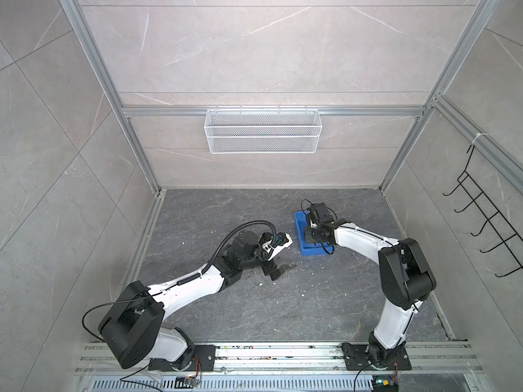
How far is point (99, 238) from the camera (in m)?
0.841
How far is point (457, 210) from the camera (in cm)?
78.3
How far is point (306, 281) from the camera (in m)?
0.920
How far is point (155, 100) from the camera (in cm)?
92.2
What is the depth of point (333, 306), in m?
0.858
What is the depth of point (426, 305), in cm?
85.9
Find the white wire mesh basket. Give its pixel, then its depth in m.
(278, 134), 0.901 m
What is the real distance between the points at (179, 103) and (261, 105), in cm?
31.8
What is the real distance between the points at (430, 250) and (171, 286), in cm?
99.1
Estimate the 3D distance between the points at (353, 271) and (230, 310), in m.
0.503
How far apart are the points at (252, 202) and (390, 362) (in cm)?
80.2
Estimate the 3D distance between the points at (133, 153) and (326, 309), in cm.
102.8
